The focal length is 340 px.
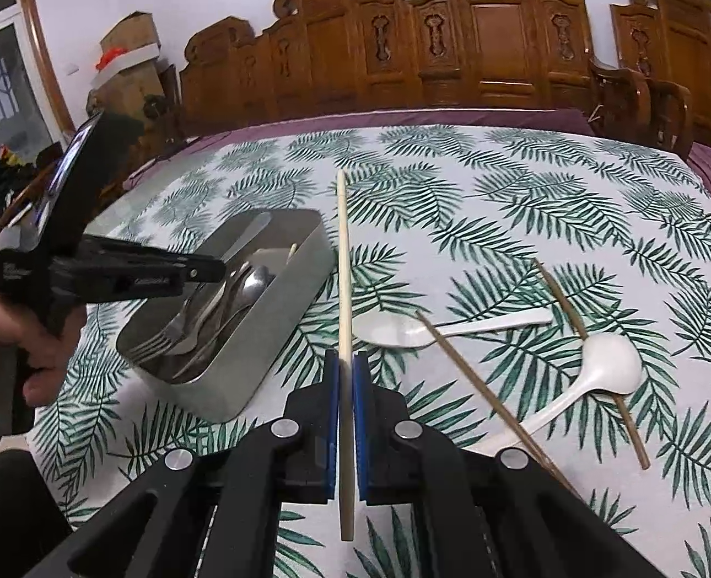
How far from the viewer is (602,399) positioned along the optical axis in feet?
0.577

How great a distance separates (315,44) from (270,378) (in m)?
1.473

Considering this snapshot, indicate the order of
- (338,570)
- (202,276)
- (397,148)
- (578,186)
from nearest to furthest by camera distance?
(338,570) → (202,276) → (578,186) → (397,148)

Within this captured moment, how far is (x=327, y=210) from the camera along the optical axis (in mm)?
430

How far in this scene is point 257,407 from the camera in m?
0.232

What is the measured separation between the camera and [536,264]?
28.0 centimetres

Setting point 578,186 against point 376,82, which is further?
point 376,82

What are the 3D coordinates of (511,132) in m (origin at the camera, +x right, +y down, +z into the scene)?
(0.291, -0.286, 0.534)

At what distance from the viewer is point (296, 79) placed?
1314mm

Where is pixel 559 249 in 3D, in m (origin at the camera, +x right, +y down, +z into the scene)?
(0.200, -0.038, 0.288)

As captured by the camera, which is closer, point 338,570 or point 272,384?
point 338,570

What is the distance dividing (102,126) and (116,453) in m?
0.252

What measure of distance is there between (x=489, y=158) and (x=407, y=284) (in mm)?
298

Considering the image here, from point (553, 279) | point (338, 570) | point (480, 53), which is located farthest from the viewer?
point (480, 53)

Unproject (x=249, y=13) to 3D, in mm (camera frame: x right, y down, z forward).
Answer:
(-521, -1376, 1222)

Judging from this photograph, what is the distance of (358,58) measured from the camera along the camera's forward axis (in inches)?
45.56

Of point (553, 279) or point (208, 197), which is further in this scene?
point (208, 197)

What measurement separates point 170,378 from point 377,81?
1311 millimetres

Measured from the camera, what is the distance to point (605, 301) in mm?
231

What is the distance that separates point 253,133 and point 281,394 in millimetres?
1441

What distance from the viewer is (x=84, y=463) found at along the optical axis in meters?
0.202

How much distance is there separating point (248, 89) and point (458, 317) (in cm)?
169.1

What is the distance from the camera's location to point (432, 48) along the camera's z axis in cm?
102.0
